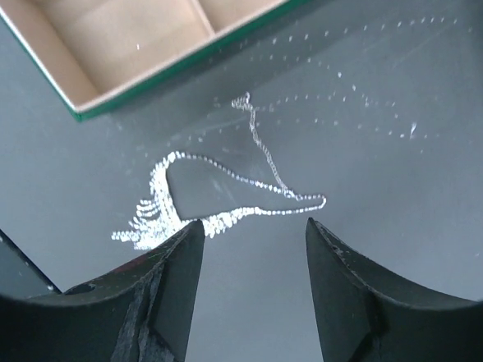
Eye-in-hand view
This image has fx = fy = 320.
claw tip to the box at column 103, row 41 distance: 0.154 meters
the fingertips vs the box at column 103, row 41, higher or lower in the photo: lower
